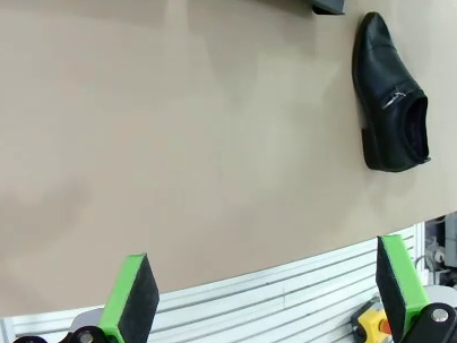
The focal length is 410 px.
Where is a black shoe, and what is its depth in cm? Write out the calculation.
Pixel: (391, 100)
Endpoints: (357, 96), (419, 87)
Span in pixels = √((419 − 357)² + (96 − 87)²) = 63 px
True span ≈ 10.2 cm
Depth = focal length × true span ÷ span in pixels = 410 × 10.2 ÷ 63 = 66.4 cm
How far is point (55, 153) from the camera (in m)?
0.366
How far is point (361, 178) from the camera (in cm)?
66.4
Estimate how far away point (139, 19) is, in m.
0.427
